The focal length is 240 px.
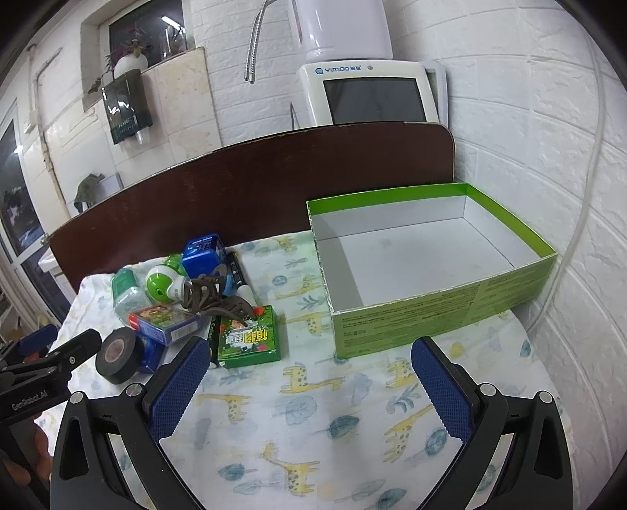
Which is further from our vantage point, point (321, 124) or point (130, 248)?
point (130, 248)

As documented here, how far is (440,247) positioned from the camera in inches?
12.49

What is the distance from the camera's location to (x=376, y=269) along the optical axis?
302 mm

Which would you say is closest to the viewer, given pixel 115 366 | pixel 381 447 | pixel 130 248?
pixel 381 447

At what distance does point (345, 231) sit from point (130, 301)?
13.01 inches

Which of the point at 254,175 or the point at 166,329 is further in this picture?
the point at 254,175

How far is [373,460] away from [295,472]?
59 mm

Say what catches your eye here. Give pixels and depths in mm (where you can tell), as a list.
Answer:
- empty green box [423,259]: 304 mm
- brick wall [548,157]
- white appliance [372,94]: 298 mm

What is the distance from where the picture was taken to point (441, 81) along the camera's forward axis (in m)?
0.262

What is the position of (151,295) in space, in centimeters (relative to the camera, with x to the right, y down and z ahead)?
(-22.6, 3.8, 28.4)

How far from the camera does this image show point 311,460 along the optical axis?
0.142 m

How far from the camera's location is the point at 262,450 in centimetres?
15.2

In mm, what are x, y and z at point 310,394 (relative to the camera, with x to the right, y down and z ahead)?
(-2, 110, 191)

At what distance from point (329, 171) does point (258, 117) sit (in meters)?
0.573

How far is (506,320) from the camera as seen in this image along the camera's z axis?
200 mm

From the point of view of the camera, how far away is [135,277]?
0.981 feet

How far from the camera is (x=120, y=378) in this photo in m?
0.184

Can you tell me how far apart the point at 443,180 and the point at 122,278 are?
20.98 inches
